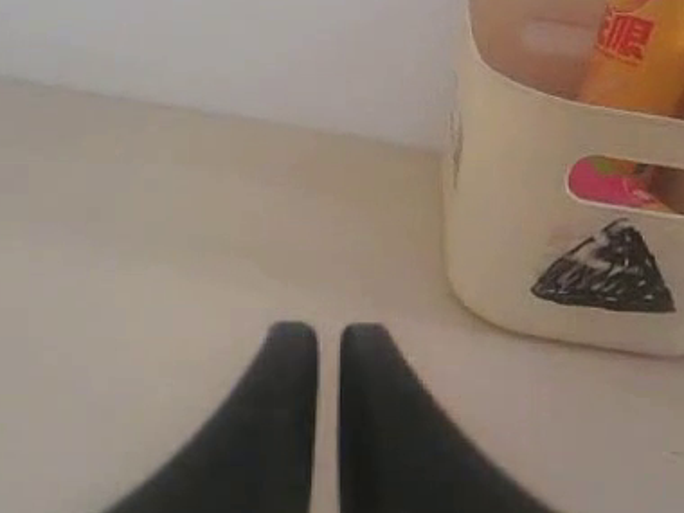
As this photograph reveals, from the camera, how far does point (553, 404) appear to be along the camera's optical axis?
453 mm

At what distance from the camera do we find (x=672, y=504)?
404 millimetres

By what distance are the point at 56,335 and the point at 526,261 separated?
0.243 metres

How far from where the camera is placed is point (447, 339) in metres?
0.488

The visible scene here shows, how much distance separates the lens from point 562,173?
1.412 ft

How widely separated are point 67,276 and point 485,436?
241mm

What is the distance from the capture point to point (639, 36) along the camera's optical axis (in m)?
0.603

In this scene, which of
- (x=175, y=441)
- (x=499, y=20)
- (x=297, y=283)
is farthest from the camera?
(x=499, y=20)

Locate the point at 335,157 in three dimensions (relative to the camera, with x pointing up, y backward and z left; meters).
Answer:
(0.076, -0.674, 0.005)

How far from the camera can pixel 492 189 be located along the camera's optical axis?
0.458 metres

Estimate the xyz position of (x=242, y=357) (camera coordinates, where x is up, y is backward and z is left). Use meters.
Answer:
(-0.050, -0.453, 0.050)

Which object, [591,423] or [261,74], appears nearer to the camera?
[591,423]

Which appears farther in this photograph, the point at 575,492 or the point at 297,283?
the point at 297,283

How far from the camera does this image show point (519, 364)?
0.477 metres

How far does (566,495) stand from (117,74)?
487 mm

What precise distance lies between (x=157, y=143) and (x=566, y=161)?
339mm

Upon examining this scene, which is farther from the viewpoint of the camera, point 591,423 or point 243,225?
point 243,225

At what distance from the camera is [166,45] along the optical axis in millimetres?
693

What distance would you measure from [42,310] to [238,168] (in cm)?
21.1

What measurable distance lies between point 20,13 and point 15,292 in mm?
313

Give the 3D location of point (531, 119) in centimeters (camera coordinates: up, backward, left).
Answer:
(6.5, -41.9, -9.1)

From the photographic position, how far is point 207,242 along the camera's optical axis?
543 mm

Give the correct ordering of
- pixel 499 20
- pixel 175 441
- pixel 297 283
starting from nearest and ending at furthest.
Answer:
pixel 175 441
pixel 297 283
pixel 499 20
